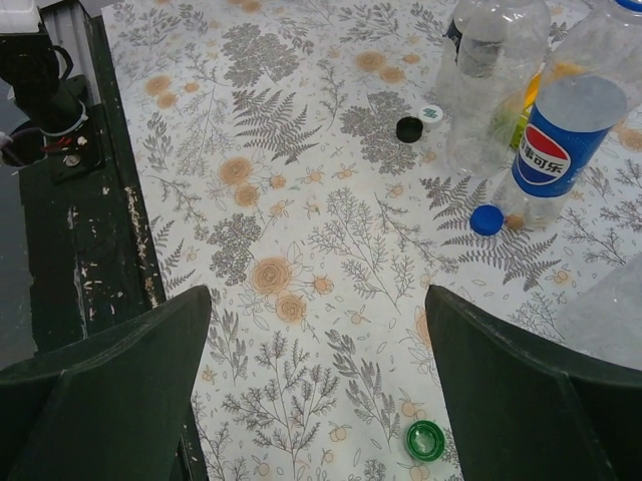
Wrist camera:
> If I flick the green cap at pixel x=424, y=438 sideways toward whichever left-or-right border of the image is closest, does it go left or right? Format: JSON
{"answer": "right"}
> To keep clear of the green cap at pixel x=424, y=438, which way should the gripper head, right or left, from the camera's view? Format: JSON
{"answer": "left"}
